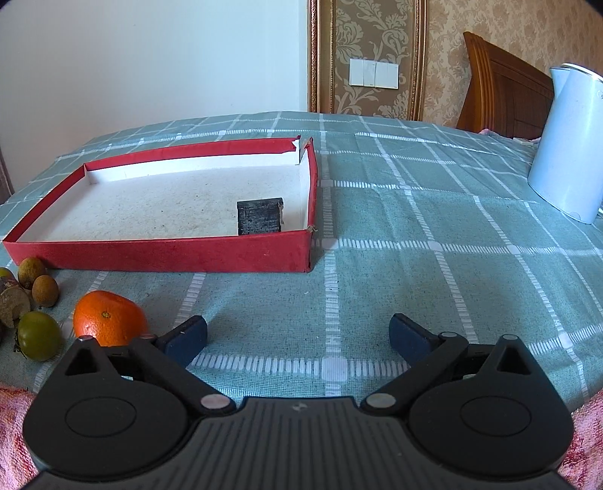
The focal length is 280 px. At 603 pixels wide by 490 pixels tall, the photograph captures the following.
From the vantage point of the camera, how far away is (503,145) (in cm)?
52.4

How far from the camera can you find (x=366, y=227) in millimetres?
237

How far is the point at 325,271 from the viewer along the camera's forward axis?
19.5 centimetres

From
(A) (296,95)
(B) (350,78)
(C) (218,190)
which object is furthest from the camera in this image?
(A) (296,95)

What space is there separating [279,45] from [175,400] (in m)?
0.950

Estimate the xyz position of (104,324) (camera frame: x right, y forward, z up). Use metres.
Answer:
(-0.096, 0.112, -0.036)

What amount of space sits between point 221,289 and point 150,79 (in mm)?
861

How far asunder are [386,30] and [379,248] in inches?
33.56

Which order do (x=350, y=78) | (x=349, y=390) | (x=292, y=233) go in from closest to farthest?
(x=349, y=390) < (x=292, y=233) < (x=350, y=78)

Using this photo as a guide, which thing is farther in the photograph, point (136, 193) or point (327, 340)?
point (136, 193)

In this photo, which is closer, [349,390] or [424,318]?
[349,390]

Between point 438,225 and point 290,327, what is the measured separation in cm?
17.3

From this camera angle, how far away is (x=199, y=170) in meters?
0.324

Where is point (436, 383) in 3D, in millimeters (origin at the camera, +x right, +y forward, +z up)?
(38, 65, -36)

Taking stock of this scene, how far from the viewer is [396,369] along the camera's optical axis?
13.5 centimetres

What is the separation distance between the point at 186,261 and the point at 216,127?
0.430 meters

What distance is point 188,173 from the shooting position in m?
0.322

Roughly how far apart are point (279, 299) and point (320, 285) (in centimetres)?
2.9

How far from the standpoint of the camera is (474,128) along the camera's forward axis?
848 millimetres

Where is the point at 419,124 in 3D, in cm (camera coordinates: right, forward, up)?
(27.5, 55.7, 29.1)

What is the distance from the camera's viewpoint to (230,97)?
2.591 feet

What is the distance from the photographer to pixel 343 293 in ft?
0.583
